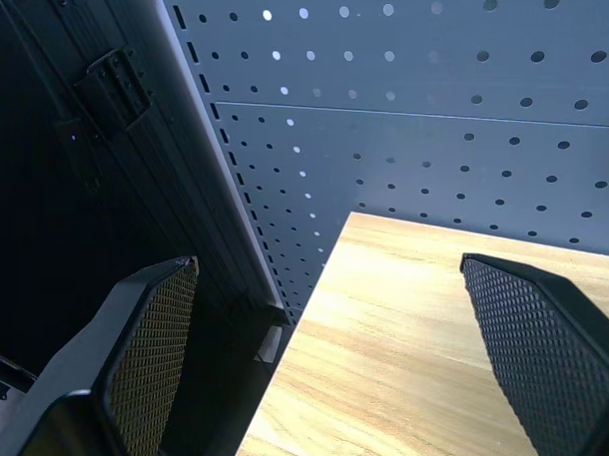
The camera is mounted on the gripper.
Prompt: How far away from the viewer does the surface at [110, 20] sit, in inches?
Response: 14.1 inches

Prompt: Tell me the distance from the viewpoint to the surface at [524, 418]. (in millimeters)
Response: 78 millimeters

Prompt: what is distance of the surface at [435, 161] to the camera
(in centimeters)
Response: 29.1 centimeters

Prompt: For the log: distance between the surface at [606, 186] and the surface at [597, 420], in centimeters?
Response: 23.6 centimeters

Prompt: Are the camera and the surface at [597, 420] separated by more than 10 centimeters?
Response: No

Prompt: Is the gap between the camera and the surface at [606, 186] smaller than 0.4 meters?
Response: Yes

